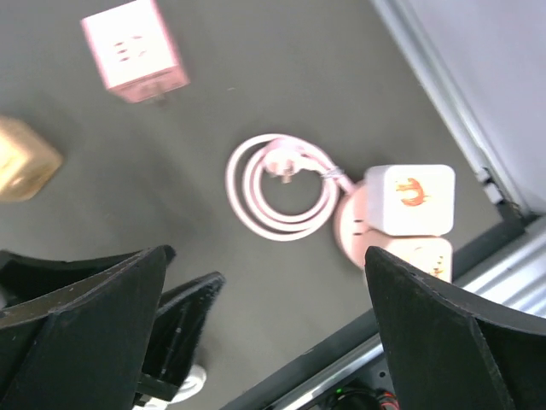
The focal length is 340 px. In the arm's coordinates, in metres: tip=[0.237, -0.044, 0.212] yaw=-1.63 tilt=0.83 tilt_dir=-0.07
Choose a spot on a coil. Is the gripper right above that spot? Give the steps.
Coil: at (277, 233)
Spot straight below the gripper: (262, 219)
Error right in the picture: about 0.016 m
Error up in the picture: about -0.015 m
Picture right, in the arm's axes = (cos(yaw), sin(yaw)) = (cos(-1.63), sin(-1.63)) = (-0.059, -0.998)
Picture up, in the arm's axes = (-sin(yaw), cos(yaw)) = (0.998, -0.059)
Move = error right * picture right + error up * picture up = 0.016 * (-0.059, -0.998) + (-0.015) * (0.998, -0.059) = (-0.016, -0.015) m
Target = tip + move = (0.237, -0.044) + (-0.016, -0.015) = (0.221, -0.059) m
Length of the move = sqrt((-0.016)^2 + (-0.015)^2) = 0.022 m
Lined up (within 0.02 m)? 0.022 >= 0.02, so no
